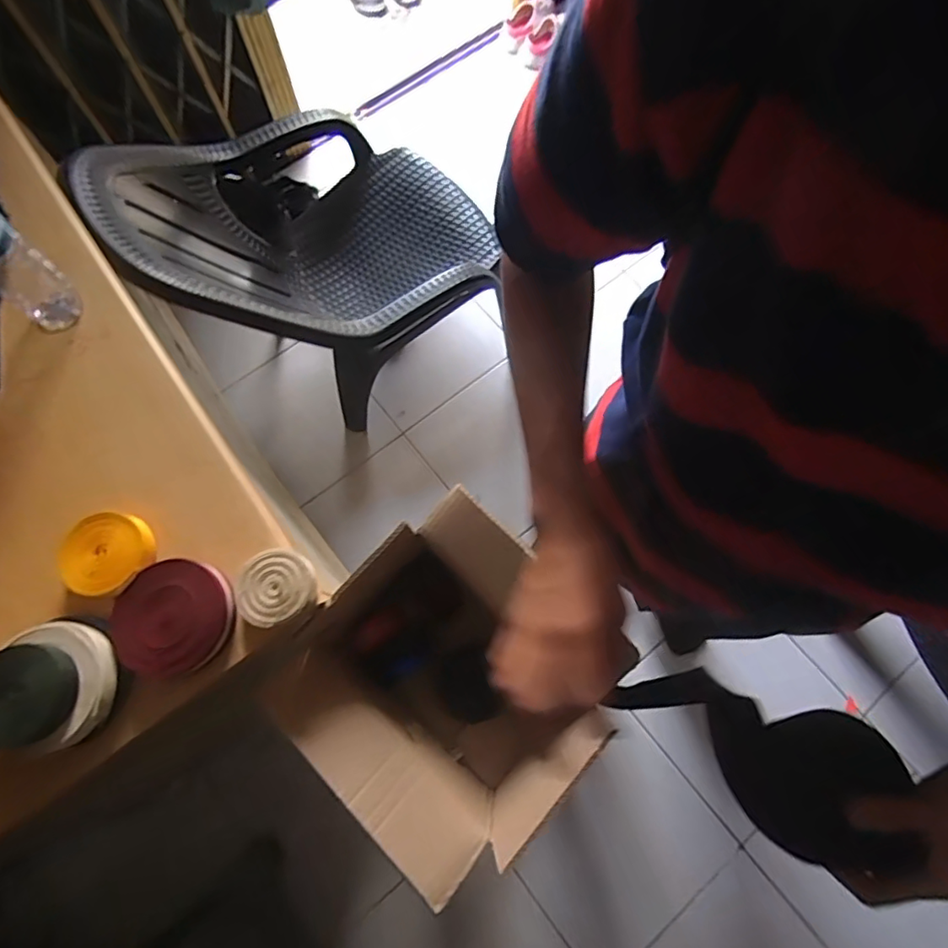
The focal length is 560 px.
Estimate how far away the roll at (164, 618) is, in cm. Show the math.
Endpoints: (108, 618), (235, 617)
Real size ≈ 12.9 cm
Size in the image = √((235 − 108)² + (618 − 617)²) = 127 px
Depth = focal length × real size / size in the image = 560 × 12.9 / 127 = 56.9 cm
